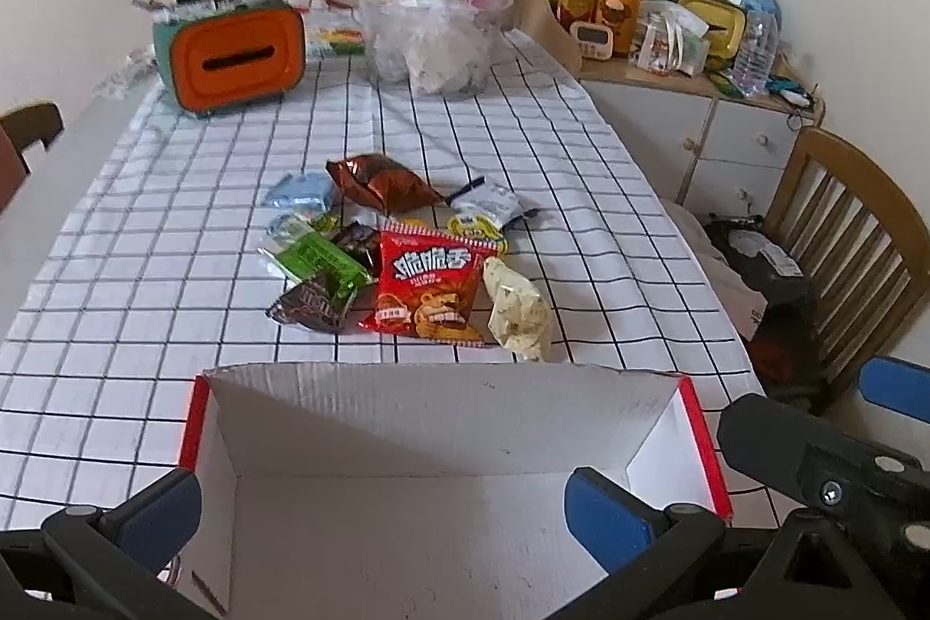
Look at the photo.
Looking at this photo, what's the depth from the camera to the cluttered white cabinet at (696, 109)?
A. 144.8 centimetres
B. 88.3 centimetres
B.
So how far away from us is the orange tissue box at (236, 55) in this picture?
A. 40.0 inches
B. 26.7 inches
B.
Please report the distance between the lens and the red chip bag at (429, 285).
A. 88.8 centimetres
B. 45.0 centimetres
B.
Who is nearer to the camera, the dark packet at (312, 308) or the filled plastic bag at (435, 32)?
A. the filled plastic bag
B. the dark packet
B.
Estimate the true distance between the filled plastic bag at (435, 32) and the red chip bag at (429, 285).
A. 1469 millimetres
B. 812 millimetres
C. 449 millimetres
C.
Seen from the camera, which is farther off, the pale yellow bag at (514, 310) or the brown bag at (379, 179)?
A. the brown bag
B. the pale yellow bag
A.
